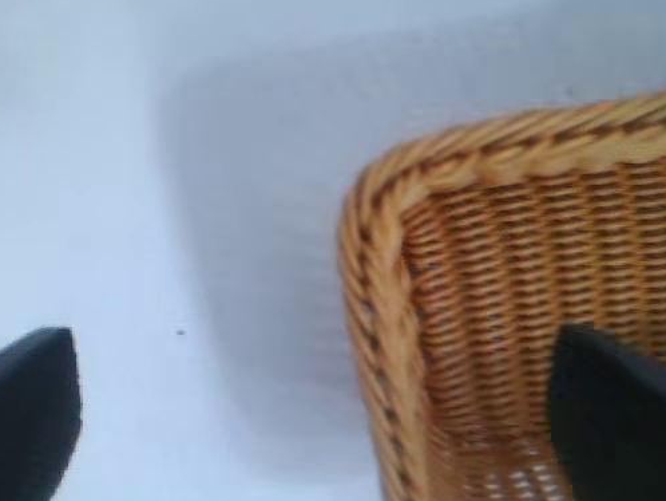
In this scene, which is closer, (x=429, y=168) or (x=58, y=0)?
(x=429, y=168)

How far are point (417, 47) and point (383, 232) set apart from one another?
0.110 meters

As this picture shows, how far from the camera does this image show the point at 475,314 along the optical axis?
30.8 centimetres

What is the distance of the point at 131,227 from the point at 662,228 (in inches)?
9.30

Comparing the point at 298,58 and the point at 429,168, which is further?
the point at 298,58

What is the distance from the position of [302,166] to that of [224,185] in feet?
0.118

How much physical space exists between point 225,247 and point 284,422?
88 mm

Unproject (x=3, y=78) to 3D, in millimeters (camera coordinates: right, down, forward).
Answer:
(-136, -71, 284)

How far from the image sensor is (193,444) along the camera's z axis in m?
0.324

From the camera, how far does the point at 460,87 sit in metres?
0.310

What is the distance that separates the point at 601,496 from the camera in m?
0.109

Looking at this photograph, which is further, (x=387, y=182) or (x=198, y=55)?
(x=198, y=55)

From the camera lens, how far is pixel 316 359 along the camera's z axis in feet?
1.066

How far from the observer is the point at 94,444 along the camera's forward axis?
0.319m

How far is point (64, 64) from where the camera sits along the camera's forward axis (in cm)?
28.6

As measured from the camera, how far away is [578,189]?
0.305 meters

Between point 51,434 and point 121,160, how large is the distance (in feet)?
0.664

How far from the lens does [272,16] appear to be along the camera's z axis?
0.293 m

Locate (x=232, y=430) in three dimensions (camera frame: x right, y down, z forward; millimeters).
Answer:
(-47, 84, 325)

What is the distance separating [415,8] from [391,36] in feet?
0.052

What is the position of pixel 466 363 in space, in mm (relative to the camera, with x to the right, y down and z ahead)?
(59, 50, 311)
